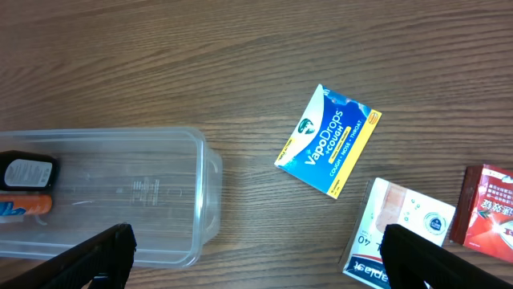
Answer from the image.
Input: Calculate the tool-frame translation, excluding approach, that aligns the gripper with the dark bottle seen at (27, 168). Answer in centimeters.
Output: The sideways and vertical offset from the gripper's axis to the dark bottle seen at (27, 168) is 30.5cm left and 10.2cm down.
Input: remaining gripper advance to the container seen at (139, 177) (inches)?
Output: Approximately 9.4in.
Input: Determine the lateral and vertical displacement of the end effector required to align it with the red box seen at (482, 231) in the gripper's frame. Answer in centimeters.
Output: The in-plane displacement from the gripper axis to the red box seen at (482, 231) amounts to 22.7cm right and 11.6cm down.
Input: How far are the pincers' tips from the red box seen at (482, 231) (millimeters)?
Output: Distance is 285mm.
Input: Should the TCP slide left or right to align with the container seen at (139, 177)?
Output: That's left.
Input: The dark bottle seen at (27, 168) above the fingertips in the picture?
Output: Yes.
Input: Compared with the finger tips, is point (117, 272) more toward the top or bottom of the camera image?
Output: Point (117, 272) is nearer the bottom of the camera image than the finger tips.
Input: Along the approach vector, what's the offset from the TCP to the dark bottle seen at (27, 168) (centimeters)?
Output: 22.6cm from the fingertips.
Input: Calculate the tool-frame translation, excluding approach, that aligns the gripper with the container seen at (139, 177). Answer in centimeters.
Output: In the gripper's frame, pointing the fingers straight at the container seen at (139, 177) calls for a shift of 16.2cm left and 12.4cm down.
